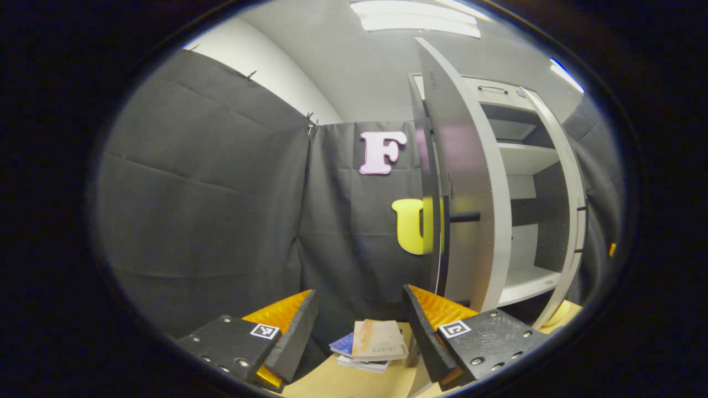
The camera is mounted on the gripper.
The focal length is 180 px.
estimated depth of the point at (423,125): 0.403 m.
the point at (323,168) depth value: 1.065 m.
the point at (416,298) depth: 0.114 m.
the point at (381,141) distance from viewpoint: 1.072 m.
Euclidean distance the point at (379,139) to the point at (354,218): 0.597 m.
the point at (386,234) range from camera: 0.899 m.
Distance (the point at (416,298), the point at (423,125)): 0.450 m.
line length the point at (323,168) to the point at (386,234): 0.579 m.
